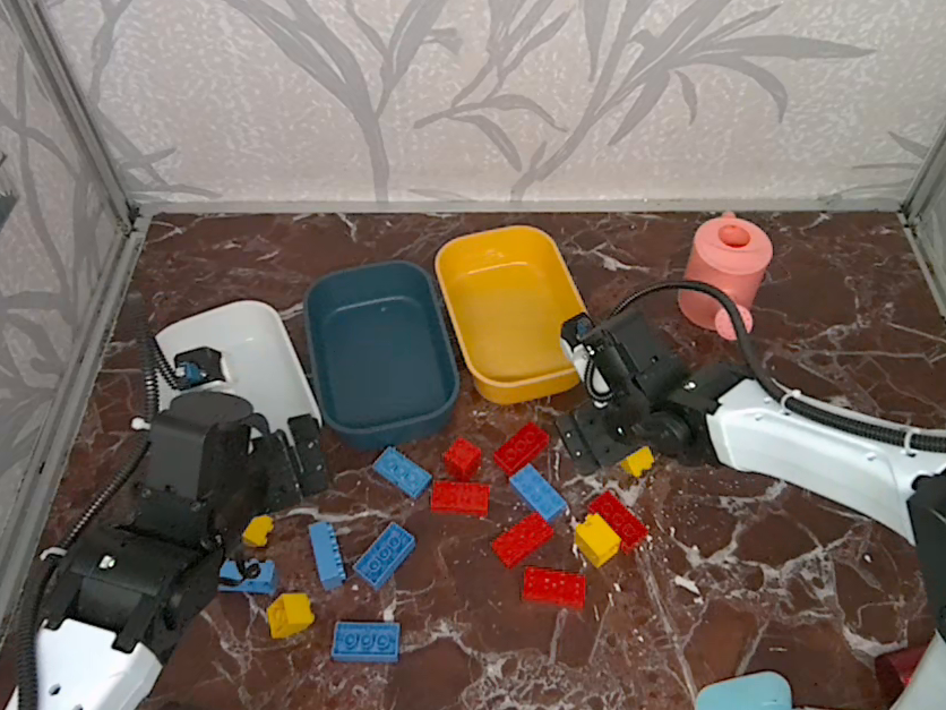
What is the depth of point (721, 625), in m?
0.853
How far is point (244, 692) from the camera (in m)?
0.814
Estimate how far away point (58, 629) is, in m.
0.489
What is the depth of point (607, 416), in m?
0.816
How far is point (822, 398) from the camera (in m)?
1.031
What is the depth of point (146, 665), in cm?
49.8
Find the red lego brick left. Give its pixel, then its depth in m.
(465, 497), 0.925 m
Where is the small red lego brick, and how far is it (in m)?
(463, 455), 0.938 m
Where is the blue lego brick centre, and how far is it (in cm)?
(549, 503), 91.6 cm
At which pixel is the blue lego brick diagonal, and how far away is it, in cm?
(386, 554), 88.1 cm
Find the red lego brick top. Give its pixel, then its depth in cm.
(519, 447), 96.7 cm
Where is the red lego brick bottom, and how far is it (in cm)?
(552, 588), 86.1 cm
